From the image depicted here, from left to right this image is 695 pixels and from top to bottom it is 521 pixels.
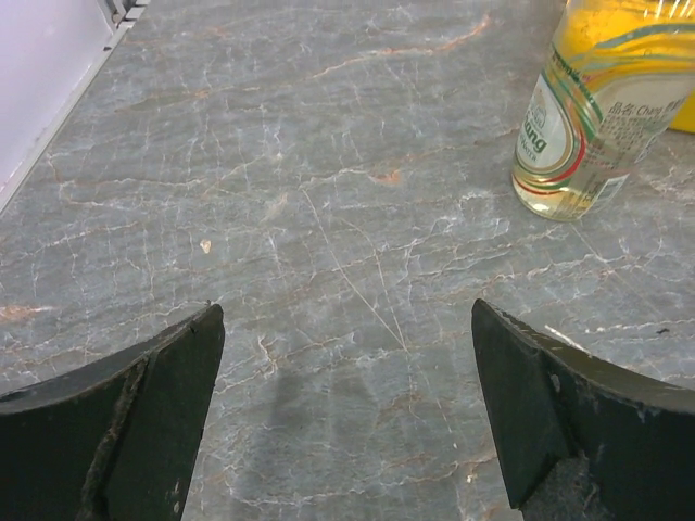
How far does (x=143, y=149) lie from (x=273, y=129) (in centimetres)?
9.7

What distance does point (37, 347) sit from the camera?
0.753 ft

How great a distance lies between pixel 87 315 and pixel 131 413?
0.18m

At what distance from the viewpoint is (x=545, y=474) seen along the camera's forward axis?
9.2 cm

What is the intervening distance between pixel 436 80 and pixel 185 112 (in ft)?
0.66

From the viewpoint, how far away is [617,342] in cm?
21.4

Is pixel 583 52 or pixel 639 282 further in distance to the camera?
pixel 639 282

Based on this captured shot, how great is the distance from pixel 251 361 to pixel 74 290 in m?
0.12

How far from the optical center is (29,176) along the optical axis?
1.006ft

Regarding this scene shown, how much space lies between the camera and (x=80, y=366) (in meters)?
0.22

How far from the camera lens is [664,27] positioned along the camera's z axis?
163 millimetres

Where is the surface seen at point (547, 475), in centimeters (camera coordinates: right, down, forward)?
(4.2, 4.6, 9.1)

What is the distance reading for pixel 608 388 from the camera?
0.241 ft

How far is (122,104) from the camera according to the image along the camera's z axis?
34.6 cm

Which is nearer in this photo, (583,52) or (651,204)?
(583,52)

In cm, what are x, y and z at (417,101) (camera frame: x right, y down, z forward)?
(4.9, -12.3, 32.6)
